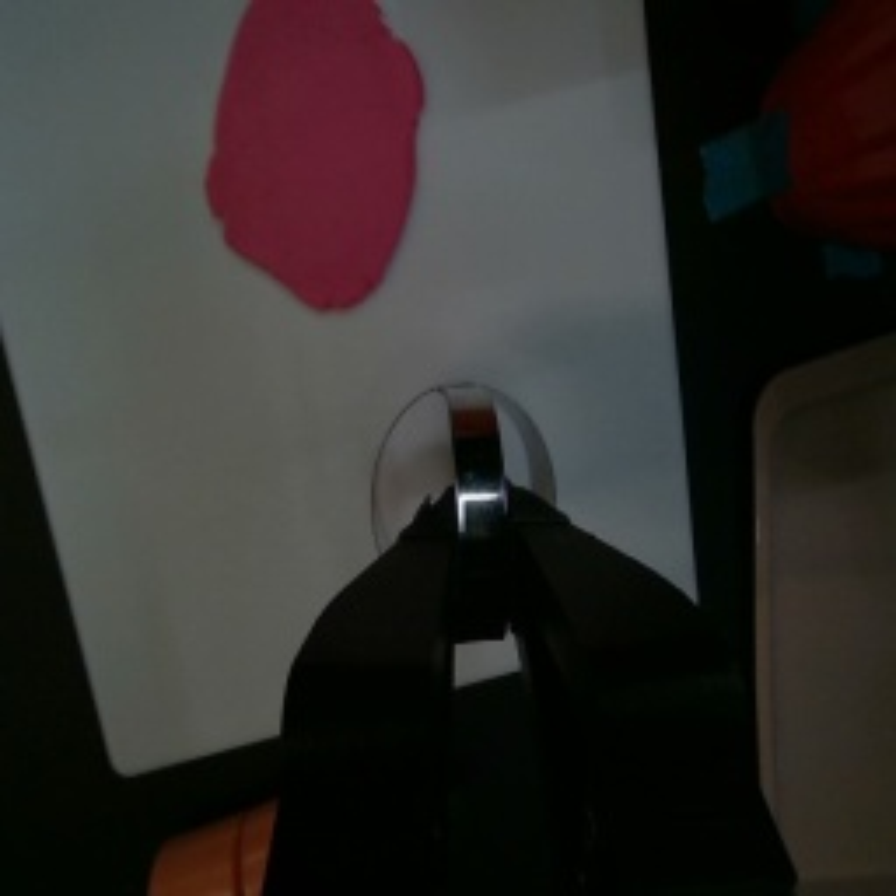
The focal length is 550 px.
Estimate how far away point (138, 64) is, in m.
0.199
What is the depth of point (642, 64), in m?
0.211
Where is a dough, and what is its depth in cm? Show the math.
Pixel: (316, 159)
Endpoints: (213, 143), (416, 162)
Size in pixels = sqrt((416 - 213)^2 + (162 - 143)^2) = 204 px
Actual size ≈ 7.6 cm
Distance from the camera = focal length * actual size / size in pixels = 550 * 7.6 / 204 = 20.5 cm
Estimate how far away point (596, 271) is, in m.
0.217
